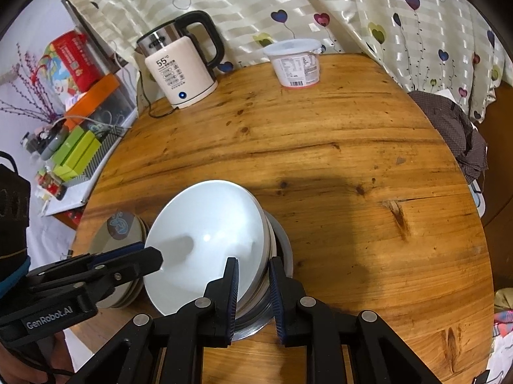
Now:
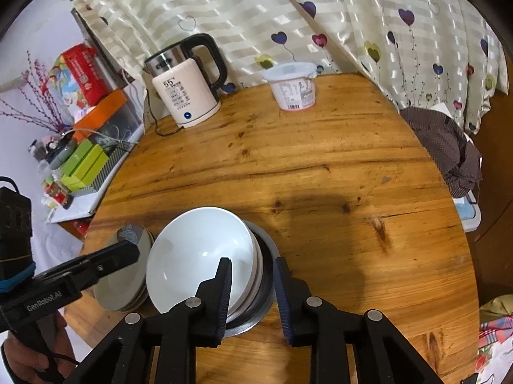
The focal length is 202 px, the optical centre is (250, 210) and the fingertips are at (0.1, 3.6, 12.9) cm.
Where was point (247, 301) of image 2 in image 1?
[258, 296]
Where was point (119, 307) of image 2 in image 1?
[112, 303]
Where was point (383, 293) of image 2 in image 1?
[402, 286]
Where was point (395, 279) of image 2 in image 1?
[415, 271]
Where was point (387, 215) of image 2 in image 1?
[404, 199]
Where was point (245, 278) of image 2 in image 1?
[254, 266]
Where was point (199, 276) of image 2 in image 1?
[201, 265]
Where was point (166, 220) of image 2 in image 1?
[159, 205]
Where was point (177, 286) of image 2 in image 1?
[176, 278]
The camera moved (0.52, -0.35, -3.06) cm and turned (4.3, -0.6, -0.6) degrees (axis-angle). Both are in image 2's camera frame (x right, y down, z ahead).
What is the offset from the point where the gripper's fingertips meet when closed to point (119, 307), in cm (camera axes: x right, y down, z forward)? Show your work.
Same point in image 1: (112, 303)
Lens distortion: too large to triangulate
Estimated depth ~ 21.2 cm
Right of the camera ~ -18.0 cm
Down from the camera ~ 13.3 cm
Offset = (right, down, depth) - fingertips = (-18.0, 13.3, 21.2) - (0.1, 3.6, 12.9) = (-18.1, 9.7, 8.3) cm
If I closed now, would that point be between the fingertips? no
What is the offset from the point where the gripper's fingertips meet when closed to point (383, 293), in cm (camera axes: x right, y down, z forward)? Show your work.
Same point in image 1: (402, 286)
Lens distortion: too large to triangulate
Estimated depth ~ 16.0 cm
Right of the camera ~ 13.5 cm
Down from the camera ~ 8.4 cm
Offset = (right, down, depth) - fingertips = (13.5, 8.4, 16.0) - (0.1, 3.6, 12.9) = (13.4, 4.8, 3.1) cm
If I closed now, would that point be between the fingertips? no
